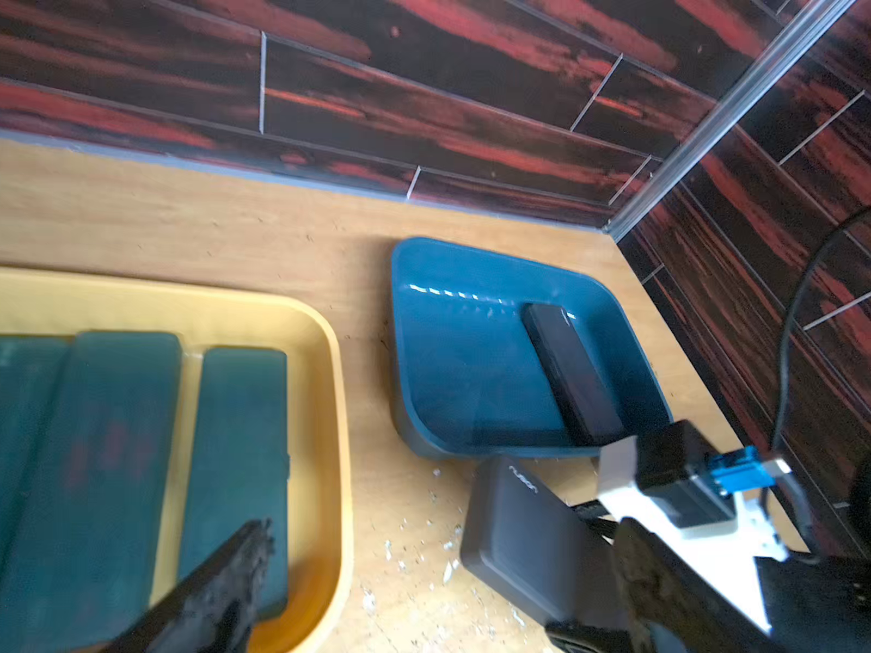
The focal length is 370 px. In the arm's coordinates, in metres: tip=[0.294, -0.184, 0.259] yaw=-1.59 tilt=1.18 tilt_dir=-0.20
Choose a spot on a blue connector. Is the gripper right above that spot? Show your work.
Blue connector: at (738, 468)
Where the gripper would land: (304, 602)
Gap right in the image ~ 0.129 m
Gap up in the image ~ 0.030 m
Image right, in the arm's axes = (cos(yaw), sin(yaw)) = (cos(-1.59), sin(-1.59)) = (-0.019, -1.000)
Image up, in the arm's axes = (-sin(yaw), cos(yaw)) = (1.000, -0.019)
Move = gap right * image right + gap up * image up = 0.129 * (-0.019, -1.000) + 0.030 * (1.000, -0.019) = (0.028, -0.130) m
New position = tip + move = (0.294, -0.184) + (0.028, -0.130) = (0.322, -0.314) m
Distance to move = sqrt(0.028**2 + (-0.130)**2) = 0.133 m
Lined up (within 0.02 m)? 0.133 >= 0.02, so no
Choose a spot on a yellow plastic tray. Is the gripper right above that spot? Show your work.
Yellow plastic tray: at (338, 407)
Where the gripper would land: (304, 602)
Gap right in the image ~ -0.004 m
Gap up in the image ~ 0.117 m
Image right, in the arm's axes = (cos(yaw), sin(yaw)) = (cos(-1.59), sin(-1.59)) = (-0.019, -1.000)
Image up, in the arm's axes = (-sin(yaw), cos(yaw)) = (1.000, -0.019)
Move = gap right * image right + gap up * image up = -0.004 * (-0.019, -1.000) + 0.117 * (1.000, -0.019) = (0.117, 0.002) m
New position = tip + move = (0.294, -0.184) + (0.117, 0.002) = (0.411, -0.182) m
Distance to move = sqrt(0.117**2 + 0.002**2) = 0.117 m
Lined up (within 0.02 m)? 0.117 >= 0.02, so no
